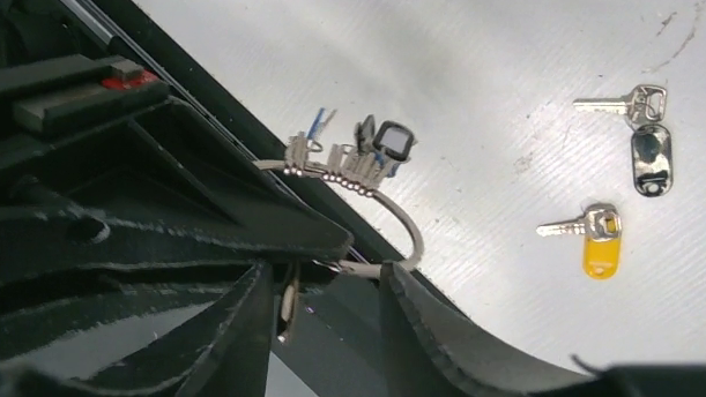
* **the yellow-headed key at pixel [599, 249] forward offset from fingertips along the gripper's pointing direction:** 119 mm
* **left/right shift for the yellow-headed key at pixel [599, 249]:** 190 mm right
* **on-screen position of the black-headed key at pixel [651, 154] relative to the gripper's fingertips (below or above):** above
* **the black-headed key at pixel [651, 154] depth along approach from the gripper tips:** 150 mm
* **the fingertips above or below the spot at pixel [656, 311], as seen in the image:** above
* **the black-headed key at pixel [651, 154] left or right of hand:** right
